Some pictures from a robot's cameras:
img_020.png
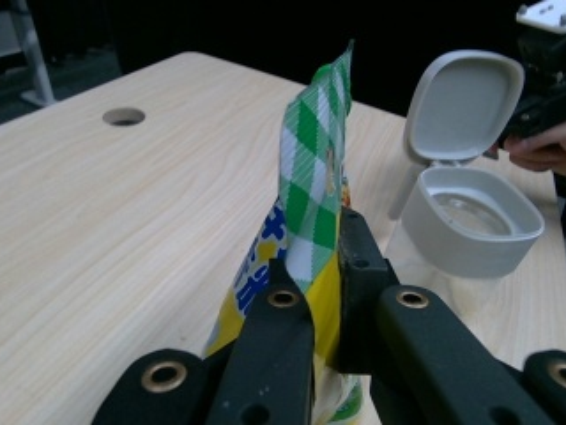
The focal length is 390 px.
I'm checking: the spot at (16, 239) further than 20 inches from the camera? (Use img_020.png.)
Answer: No
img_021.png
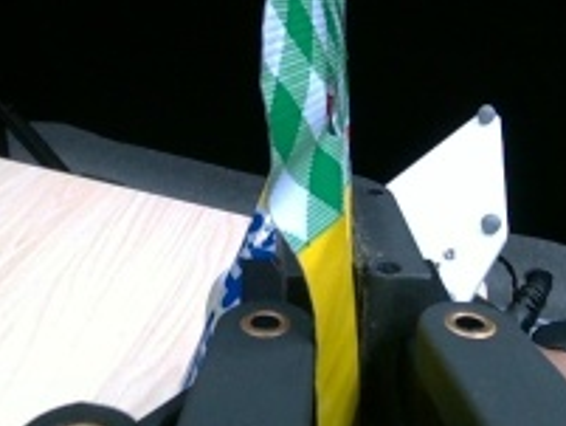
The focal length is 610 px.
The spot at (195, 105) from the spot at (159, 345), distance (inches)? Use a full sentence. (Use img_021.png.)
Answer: The real-world distance between the spot at (195, 105) and the spot at (159, 345) is approximately 45.6 inches.
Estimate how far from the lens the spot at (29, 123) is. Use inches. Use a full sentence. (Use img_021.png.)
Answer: The camera sees the spot at (29, 123) at a depth of 66.1 inches.
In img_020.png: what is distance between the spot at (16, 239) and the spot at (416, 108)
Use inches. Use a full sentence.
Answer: The distance of the spot at (16, 239) from the spot at (416, 108) is about 12.7 inches.
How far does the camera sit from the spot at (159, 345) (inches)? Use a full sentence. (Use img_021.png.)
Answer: The camera's distance to the spot at (159, 345) comes out to 19.0 inches.
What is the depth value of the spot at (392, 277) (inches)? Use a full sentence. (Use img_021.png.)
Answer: The distance from the camera to the spot at (392, 277) is 3.2 inches.
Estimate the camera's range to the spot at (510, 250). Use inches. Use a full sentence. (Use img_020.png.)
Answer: The spot at (510, 250) has a depth from the camera of 9.0 inches.
